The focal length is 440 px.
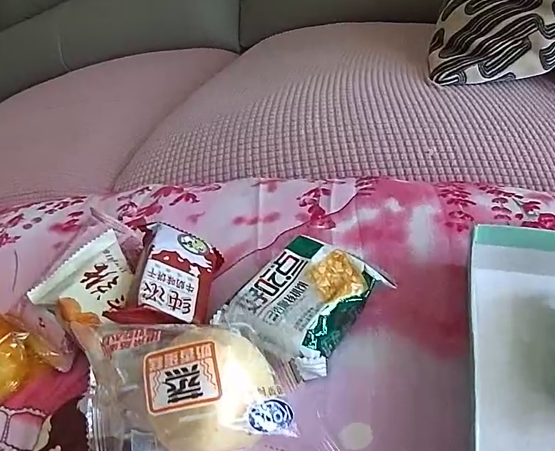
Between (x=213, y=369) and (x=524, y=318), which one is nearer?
(x=213, y=369)

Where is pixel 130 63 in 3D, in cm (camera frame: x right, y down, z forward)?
(-29.4, -34.7, 82.8)

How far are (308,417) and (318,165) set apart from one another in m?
0.24

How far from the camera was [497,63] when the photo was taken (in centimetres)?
38.9

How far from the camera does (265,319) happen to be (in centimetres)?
20.4

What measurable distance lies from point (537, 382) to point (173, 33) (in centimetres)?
90.7

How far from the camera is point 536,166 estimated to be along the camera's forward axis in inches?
12.59

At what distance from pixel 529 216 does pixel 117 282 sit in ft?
0.86

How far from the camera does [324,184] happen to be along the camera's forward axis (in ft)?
1.08

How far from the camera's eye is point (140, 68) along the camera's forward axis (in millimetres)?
783

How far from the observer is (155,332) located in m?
0.17

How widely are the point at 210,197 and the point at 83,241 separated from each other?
0.10 metres

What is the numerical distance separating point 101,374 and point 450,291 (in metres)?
0.18

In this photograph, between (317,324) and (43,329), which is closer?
(317,324)

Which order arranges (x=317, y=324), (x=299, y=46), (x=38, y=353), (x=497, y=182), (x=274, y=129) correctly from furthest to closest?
(x=299, y=46)
(x=274, y=129)
(x=497, y=182)
(x=38, y=353)
(x=317, y=324)

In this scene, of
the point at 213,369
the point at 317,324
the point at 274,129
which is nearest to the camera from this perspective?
the point at 213,369

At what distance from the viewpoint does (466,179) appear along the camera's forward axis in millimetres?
335

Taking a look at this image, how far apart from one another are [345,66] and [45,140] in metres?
0.43

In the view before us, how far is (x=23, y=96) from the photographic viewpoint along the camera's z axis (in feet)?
2.91

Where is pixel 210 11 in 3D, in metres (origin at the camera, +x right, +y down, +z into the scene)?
(-0.139, -0.461, 0.843)

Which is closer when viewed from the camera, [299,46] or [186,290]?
[186,290]

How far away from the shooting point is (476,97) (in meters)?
0.39

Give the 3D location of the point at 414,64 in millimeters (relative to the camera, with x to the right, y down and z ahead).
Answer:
(153, -195, 474)
